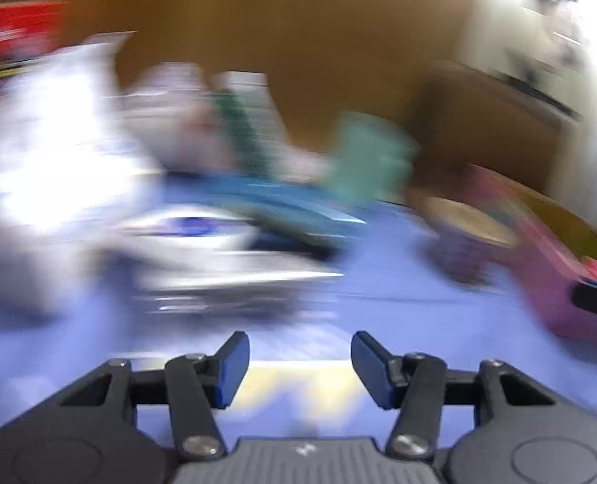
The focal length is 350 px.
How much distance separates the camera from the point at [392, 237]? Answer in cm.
37.0
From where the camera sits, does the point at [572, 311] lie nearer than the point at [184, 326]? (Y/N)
N
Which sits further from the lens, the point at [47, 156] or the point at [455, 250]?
point at [455, 250]
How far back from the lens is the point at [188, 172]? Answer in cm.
38.3
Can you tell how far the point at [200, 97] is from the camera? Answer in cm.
35.2
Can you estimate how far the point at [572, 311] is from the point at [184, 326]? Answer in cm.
35.1
